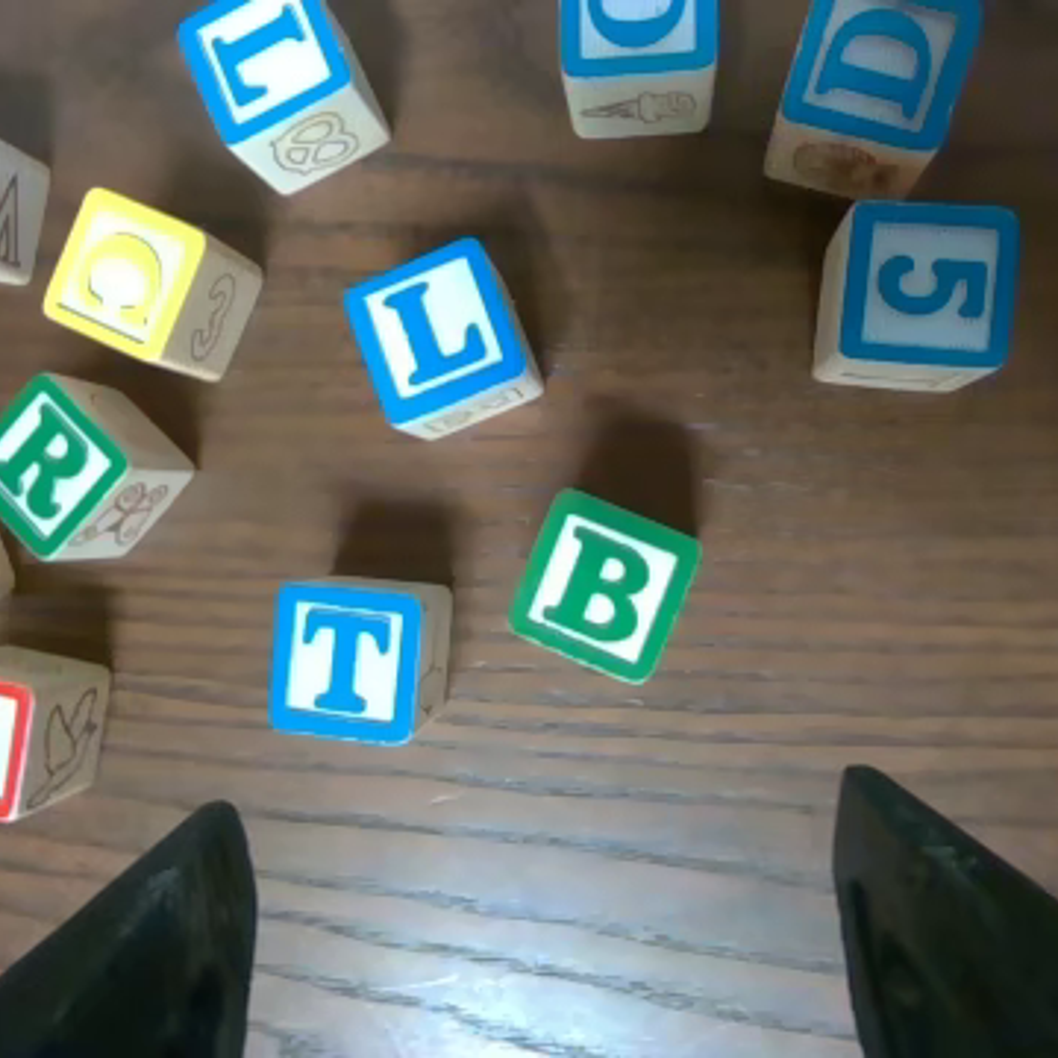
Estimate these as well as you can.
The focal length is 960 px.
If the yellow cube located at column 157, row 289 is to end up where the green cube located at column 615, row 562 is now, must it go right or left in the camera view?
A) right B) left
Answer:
A) right
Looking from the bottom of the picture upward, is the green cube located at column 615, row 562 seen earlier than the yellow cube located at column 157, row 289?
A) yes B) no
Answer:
A) yes
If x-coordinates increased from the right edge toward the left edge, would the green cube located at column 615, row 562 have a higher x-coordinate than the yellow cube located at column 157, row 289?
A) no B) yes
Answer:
A) no
